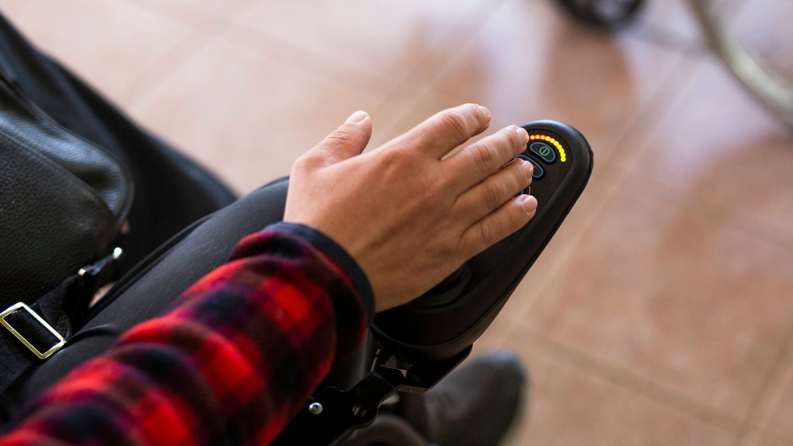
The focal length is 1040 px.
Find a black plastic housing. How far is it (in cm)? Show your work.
Position in the image: (491, 266)
Opposite edges: (407, 361), (588, 144)
Span in pixels = sqrt((588 - 407)^2 + (361 - 144)^2) = 283 px
True span ≈ 17.5 cm
Depth = focal length * true span / span in pixels = 1040 * 17.5 / 283 = 64.3 cm
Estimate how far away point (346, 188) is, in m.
0.613
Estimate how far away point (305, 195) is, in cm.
61.9
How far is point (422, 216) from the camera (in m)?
0.610
